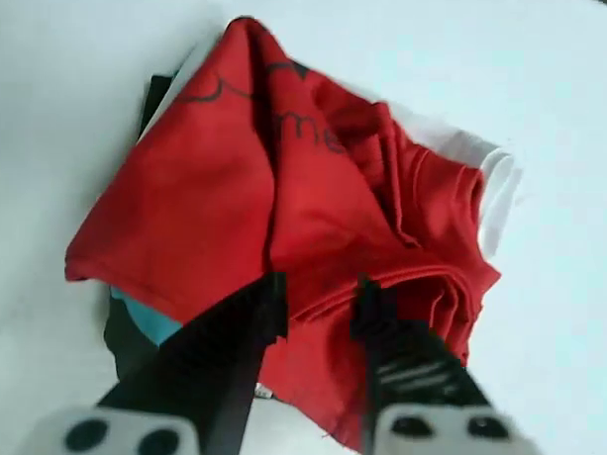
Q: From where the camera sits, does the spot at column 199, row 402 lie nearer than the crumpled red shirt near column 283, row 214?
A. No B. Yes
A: B
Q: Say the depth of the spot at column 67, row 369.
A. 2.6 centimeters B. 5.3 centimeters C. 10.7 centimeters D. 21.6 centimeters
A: D
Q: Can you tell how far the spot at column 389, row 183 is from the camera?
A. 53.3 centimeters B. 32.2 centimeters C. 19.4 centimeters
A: C
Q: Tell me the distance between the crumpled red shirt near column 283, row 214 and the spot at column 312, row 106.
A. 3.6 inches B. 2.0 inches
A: B
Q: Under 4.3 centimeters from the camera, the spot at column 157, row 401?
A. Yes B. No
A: B
